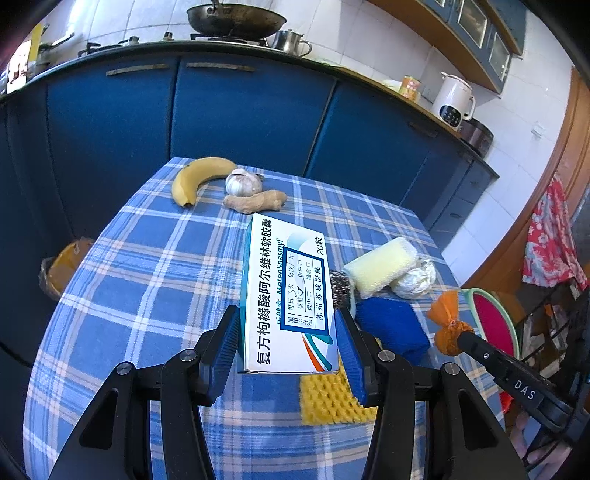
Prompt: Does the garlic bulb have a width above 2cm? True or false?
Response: true

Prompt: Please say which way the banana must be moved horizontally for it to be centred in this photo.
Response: right

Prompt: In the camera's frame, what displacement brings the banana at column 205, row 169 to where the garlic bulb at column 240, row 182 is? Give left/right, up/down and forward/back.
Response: 6.0cm to the right, 2.9cm down, 1.1cm back

